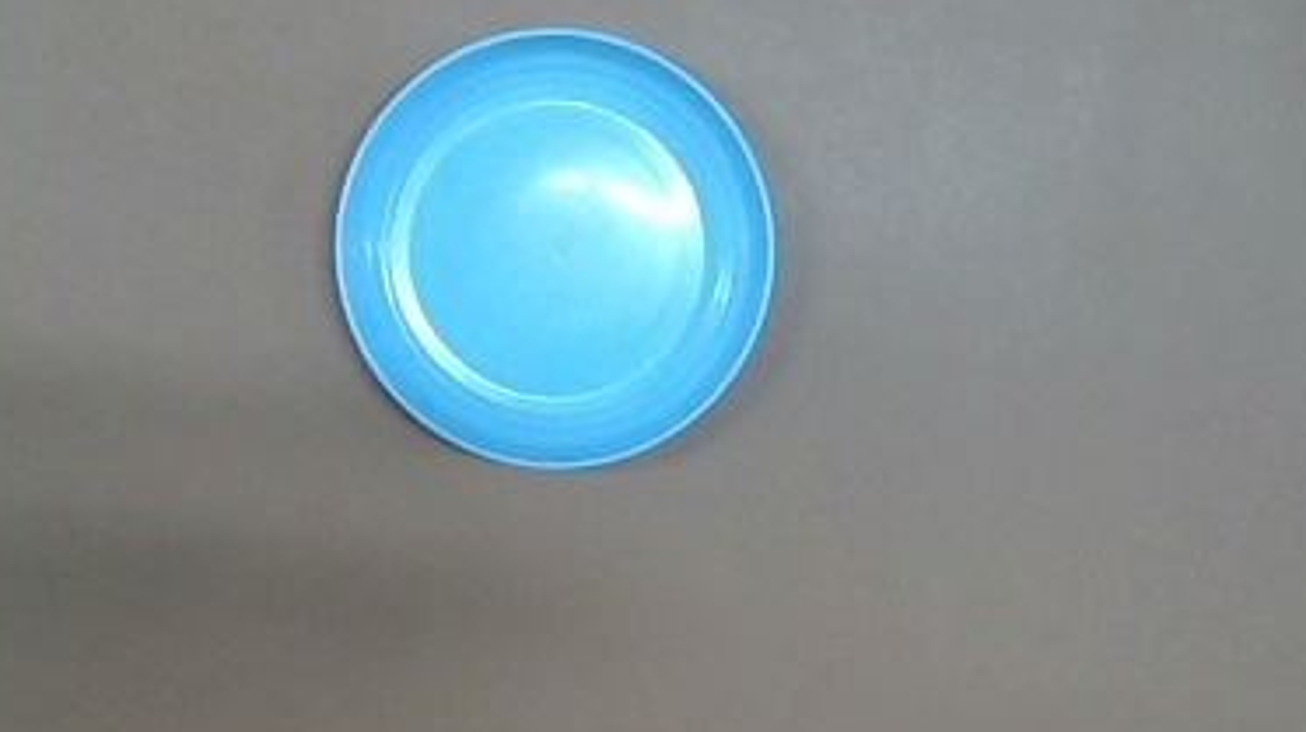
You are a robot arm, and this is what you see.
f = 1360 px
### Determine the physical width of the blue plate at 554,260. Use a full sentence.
The span of the blue plate at 554,260 from edge to edge is 19.6 centimeters.

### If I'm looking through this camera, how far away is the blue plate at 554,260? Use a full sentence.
The camera is separated from the blue plate at 554,260 by 62.5 centimeters.

